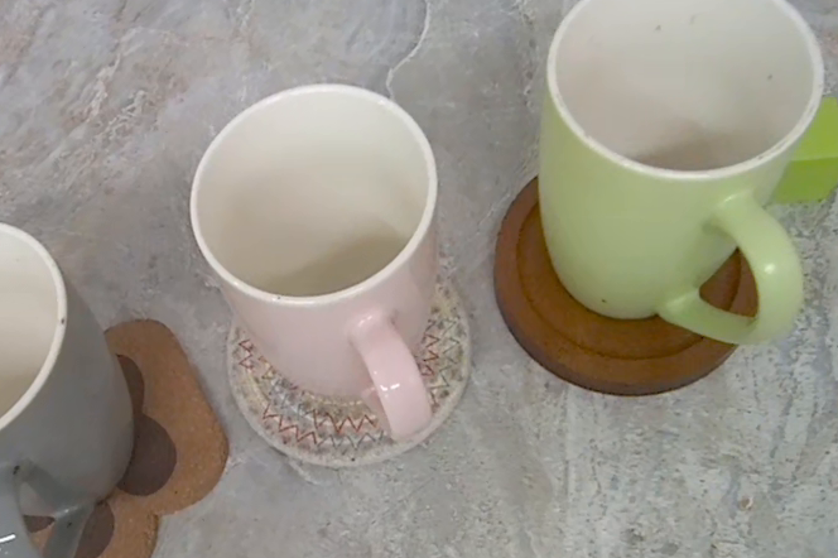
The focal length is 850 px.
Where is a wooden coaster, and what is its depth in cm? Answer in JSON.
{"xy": [610, 355], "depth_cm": 34.5}
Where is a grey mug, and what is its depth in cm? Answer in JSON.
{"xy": [13, 450], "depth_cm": 27.0}
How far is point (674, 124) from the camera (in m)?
0.327
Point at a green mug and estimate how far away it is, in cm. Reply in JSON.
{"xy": [685, 61], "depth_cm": 30.7}
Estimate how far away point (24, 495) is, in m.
0.287
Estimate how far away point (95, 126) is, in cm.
45.2
